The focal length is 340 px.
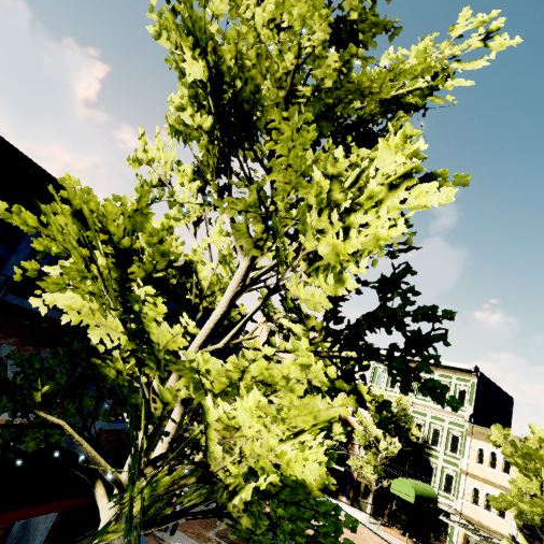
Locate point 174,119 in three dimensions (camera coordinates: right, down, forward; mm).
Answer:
(-2212, -3506, 7868)

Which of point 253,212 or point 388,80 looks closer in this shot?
point 253,212

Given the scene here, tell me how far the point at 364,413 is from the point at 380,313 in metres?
32.0

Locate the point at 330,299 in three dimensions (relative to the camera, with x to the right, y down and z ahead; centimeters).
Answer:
(89, 40, 513)

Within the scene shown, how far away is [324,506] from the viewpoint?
4903mm

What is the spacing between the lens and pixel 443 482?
2789cm

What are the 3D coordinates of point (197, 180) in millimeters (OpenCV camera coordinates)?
(-1961, -2462, 9141)

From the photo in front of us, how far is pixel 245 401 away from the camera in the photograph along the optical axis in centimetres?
403

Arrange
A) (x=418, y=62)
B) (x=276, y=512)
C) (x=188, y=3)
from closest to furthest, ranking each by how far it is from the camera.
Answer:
(x=276, y=512) < (x=188, y=3) < (x=418, y=62)

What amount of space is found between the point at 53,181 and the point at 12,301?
288cm

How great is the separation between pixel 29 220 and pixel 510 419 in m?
43.0

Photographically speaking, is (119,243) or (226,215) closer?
(119,243)

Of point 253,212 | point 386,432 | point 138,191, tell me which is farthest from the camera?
point 386,432

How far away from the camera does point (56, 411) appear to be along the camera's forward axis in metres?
6.64

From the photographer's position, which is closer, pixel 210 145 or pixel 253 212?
pixel 253 212

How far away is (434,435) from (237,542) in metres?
20.7

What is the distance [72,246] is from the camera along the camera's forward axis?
4071 millimetres

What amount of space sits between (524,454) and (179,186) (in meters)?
23.7

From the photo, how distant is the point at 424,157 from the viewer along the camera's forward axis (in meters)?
4.30

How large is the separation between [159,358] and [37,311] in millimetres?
5709

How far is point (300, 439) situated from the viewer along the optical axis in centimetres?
441

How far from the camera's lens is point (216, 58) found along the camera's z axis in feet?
18.9

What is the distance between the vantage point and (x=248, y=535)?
201 inches
